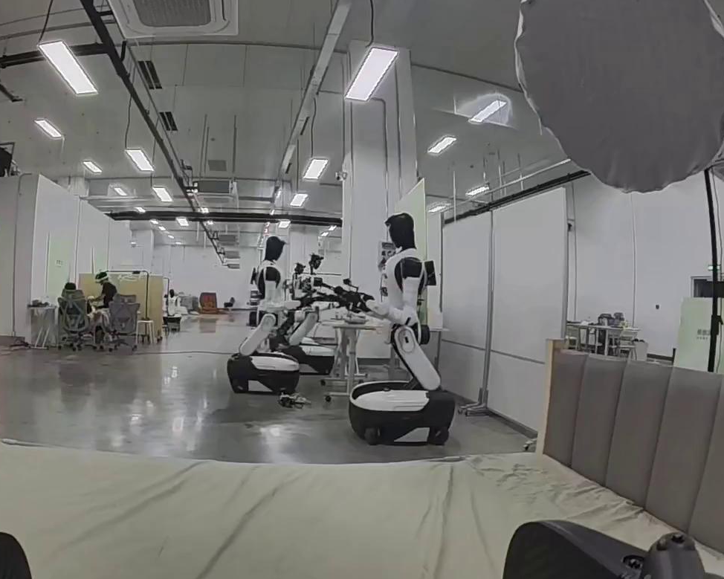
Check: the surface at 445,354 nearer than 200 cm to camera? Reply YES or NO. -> NO
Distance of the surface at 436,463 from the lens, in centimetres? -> 122.0 cm
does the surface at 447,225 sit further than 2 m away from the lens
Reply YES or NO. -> YES
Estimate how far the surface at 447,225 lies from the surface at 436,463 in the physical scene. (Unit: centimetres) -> 377.4 cm
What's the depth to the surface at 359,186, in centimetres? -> 672.5 cm
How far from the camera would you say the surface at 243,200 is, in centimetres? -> 886.0 cm
